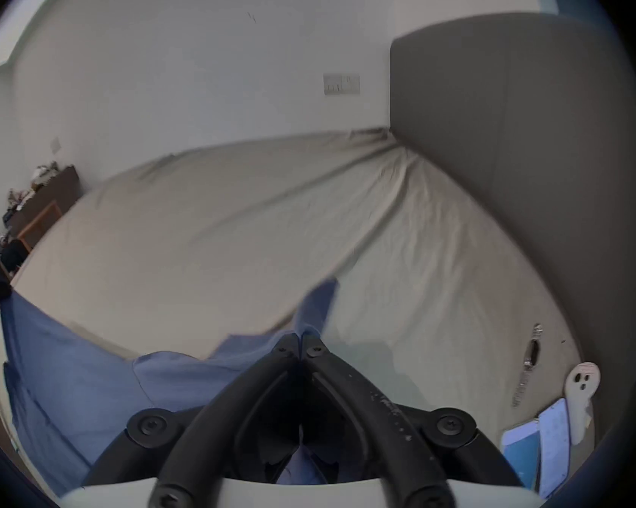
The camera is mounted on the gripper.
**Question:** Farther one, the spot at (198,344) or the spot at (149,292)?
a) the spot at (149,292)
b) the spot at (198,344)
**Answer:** a) the spot at (149,292)

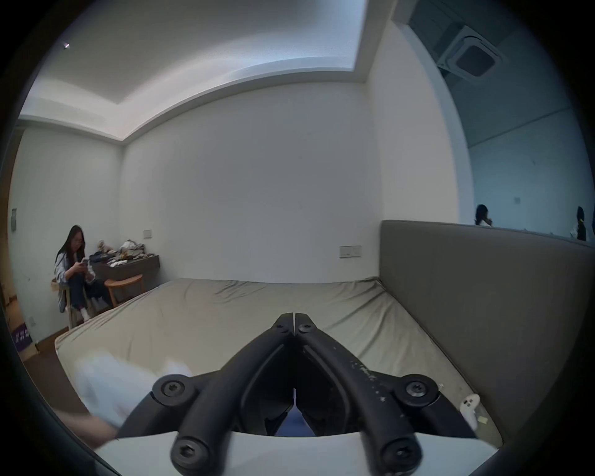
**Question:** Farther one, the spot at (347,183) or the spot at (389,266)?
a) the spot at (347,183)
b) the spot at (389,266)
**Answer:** a) the spot at (347,183)

